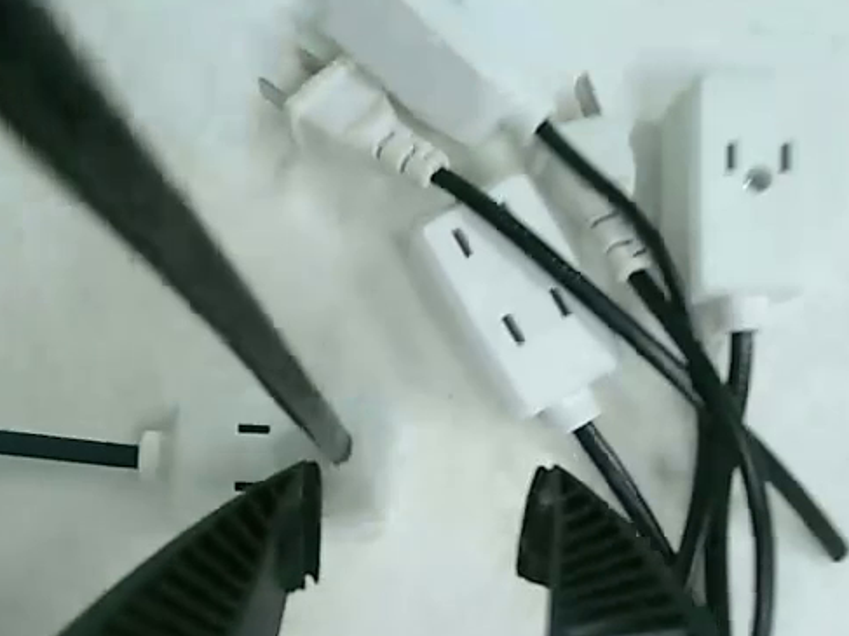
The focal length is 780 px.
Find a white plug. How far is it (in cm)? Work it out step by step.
Pixel: (738, 164)
Edges: (741, 74), (741, 330)
Apparent span = 330 - 74 = 256 px
Real span: about 5.6 cm
Distance = focal length * real span / apparent span = 780 * 5.6 / 256 = 17.1 cm
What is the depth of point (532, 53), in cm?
17.5
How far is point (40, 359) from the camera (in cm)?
18.1
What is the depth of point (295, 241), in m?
0.187
